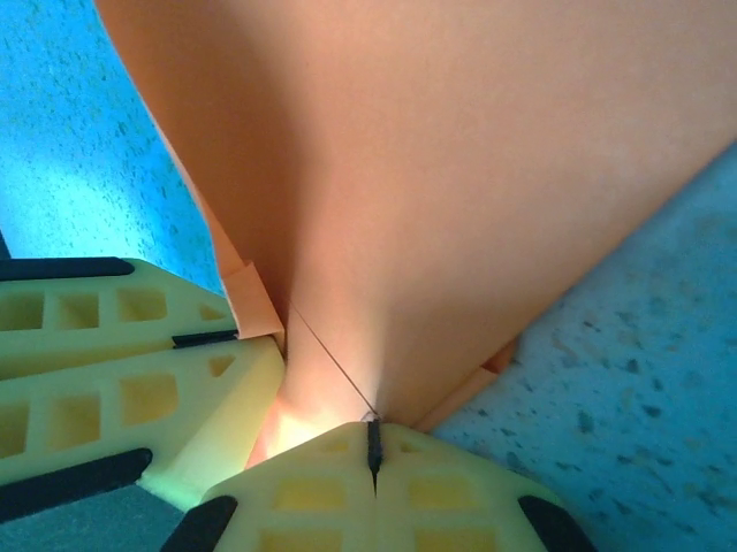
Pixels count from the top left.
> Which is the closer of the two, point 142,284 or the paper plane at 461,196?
the paper plane at 461,196
